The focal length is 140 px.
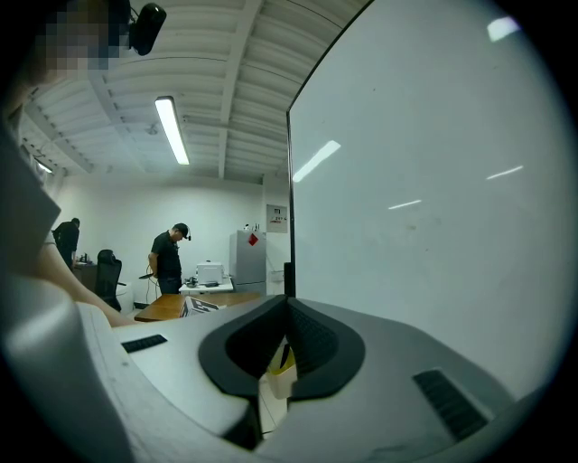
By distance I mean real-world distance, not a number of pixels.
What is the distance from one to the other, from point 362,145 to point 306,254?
0.234m

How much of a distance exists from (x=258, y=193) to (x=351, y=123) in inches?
106.40

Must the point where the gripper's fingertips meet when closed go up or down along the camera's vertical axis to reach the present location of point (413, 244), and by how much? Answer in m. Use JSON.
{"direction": "up", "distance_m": 0.039}

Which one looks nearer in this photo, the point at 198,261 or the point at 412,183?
the point at 412,183

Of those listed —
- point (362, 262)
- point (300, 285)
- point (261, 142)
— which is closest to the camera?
point (362, 262)

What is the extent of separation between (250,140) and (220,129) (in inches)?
21.01

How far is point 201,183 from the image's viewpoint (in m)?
2.322

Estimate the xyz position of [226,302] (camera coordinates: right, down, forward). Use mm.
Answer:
(-526, 605, 1027)

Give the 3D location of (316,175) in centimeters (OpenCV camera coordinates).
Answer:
(6.0, -11.7, 27.3)

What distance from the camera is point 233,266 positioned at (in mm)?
2010

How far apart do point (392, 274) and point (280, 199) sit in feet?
8.767

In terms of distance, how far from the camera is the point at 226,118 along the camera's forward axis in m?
1.203

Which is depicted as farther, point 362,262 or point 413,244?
point 362,262

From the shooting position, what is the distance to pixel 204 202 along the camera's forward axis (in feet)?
7.559

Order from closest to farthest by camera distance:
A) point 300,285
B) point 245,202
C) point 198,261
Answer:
point 300,285, point 198,261, point 245,202

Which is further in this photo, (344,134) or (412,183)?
(344,134)

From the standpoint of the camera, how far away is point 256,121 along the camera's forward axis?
147.4 centimetres

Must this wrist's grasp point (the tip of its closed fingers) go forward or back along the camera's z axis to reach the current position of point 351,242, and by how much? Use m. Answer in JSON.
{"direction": "forward", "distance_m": 0.086}

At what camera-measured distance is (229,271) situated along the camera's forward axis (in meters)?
2.237

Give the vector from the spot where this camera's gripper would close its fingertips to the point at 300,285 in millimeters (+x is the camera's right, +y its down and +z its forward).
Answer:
(36, 79, 213)

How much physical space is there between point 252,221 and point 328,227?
8.153 feet

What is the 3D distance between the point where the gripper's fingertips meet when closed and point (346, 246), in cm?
14.0

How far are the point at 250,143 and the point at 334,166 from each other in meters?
2.164

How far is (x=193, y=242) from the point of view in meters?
2.145

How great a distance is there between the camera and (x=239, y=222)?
2.505m

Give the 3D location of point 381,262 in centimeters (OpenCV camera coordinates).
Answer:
(11.5, 3.9, 14.8)

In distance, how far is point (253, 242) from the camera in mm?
2058
